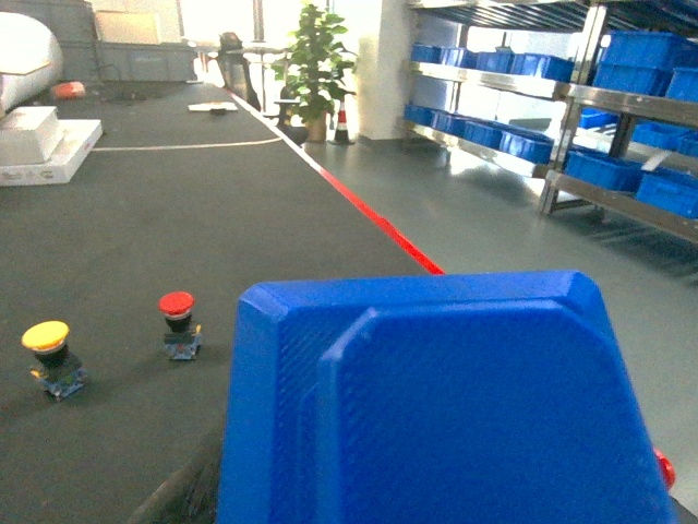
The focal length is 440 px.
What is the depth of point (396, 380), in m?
0.061
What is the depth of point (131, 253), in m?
0.761
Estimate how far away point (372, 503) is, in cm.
5.7
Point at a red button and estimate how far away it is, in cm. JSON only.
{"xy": [178, 302], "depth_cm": 49.4}
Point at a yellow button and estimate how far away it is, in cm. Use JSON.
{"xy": [47, 335], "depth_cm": 43.2}
